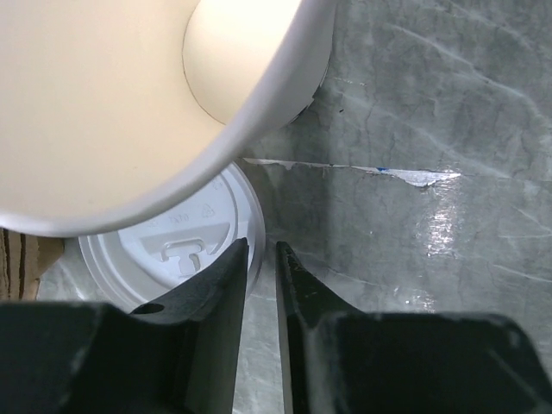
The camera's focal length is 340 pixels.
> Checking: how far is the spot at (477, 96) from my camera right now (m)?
about 0.128 meters
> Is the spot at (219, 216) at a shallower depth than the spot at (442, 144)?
no
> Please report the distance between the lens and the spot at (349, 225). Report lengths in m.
about 0.151 meters
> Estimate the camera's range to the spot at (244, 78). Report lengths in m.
about 0.140 meters
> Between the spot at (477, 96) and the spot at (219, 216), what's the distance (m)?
about 0.119 meters
